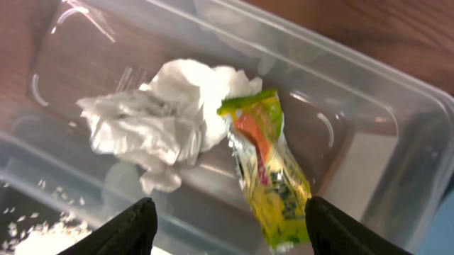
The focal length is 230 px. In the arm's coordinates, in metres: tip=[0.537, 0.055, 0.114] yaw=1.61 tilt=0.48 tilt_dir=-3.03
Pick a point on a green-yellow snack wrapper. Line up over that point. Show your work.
Green-yellow snack wrapper: pixel (274, 184)
Spot straight below the gripper: (232, 168)
Offset right in the image ~ 0.033 m
Offset up in the image ~ -0.006 m
Image right, in the arm's axes = (cos(yaw), sin(yaw)) = (cos(1.61), sin(1.61)) = (-0.039, 0.999)
Image up, in the arm's axes = (-sin(yaw), cos(yaw)) = (-0.999, -0.039)
Move = offset right * image right + offset up * image up = 0.033 * (-0.039, 0.999) + (-0.006) * (-0.999, -0.039) = (0.005, 0.033) m
Goal = tip + move = (0.537, 0.055) + (0.005, 0.033) = (0.542, 0.088) m
Length of the move = sqrt(0.005**2 + 0.033**2) = 0.033 m
Lined up before moving (within 0.02 m)? 0.033 >= 0.02, so no
